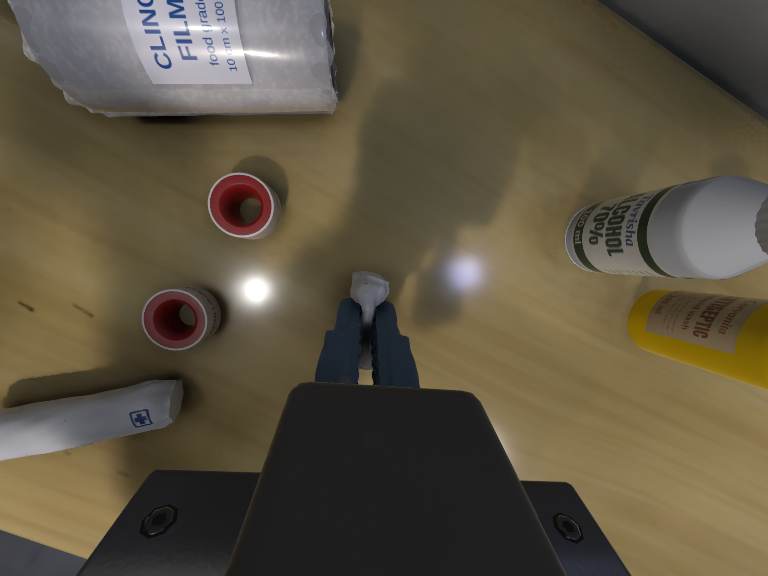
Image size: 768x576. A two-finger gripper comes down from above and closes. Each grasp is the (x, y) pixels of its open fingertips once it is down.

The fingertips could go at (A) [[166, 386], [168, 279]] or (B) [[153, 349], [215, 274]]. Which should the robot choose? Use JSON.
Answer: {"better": "B", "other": "blocked"}

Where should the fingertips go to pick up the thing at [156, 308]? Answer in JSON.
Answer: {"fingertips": [[169, 269], [208, 359]]}

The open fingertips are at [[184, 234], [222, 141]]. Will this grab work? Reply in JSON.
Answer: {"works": false, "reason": "slips"}

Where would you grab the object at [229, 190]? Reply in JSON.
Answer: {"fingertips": [[231, 254], [269, 163]]}

